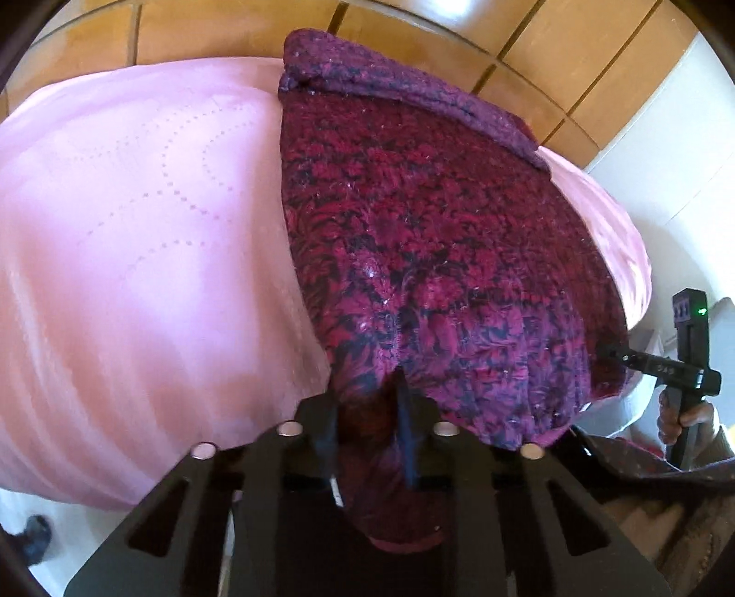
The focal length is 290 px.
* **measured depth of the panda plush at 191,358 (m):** No panda plush in this image.
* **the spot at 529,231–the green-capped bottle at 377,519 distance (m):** Green-capped bottle not visible.
